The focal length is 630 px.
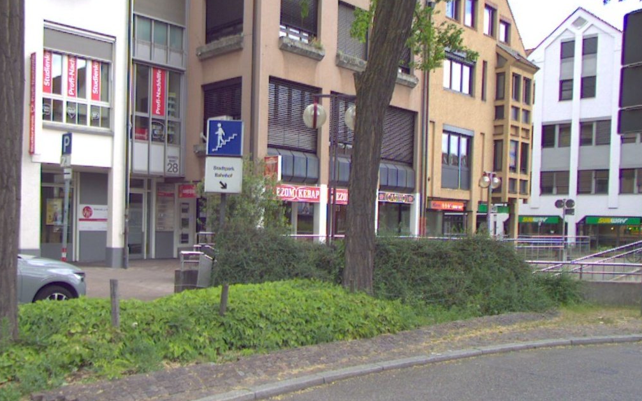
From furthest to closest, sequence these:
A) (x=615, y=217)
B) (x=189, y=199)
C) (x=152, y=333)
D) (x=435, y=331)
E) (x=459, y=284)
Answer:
(x=615, y=217), (x=189, y=199), (x=459, y=284), (x=435, y=331), (x=152, y=333)

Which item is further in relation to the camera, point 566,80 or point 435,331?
point 566,80

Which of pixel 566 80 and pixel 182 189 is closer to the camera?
pixel 182 189

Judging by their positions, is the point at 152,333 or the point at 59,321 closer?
the point at 59,321

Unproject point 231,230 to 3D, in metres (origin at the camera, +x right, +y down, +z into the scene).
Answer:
(-1.83, 0.57, 12.72)

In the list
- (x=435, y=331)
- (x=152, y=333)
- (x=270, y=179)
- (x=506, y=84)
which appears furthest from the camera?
(x=506, y=84)

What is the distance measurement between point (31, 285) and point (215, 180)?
4.96 metres

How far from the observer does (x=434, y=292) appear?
12214 mm

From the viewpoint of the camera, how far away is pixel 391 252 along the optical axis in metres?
13.0

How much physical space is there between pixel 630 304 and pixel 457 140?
2022 cm

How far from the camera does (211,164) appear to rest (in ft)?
42.7

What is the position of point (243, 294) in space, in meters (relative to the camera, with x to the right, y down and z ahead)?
(-1.02, 1.19, 8.22)

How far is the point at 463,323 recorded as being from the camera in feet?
31.8

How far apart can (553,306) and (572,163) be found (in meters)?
40.2

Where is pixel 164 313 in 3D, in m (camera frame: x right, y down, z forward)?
(-1.77, 1.23, 6.94)

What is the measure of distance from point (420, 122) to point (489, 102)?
21.2ft

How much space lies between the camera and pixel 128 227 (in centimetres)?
1967

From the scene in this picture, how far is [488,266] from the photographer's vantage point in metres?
12.8

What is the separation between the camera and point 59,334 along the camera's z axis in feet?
19.2

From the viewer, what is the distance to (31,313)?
658 centimetres

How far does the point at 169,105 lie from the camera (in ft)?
74.7

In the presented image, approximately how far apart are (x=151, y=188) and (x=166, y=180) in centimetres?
76

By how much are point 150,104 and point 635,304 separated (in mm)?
15545
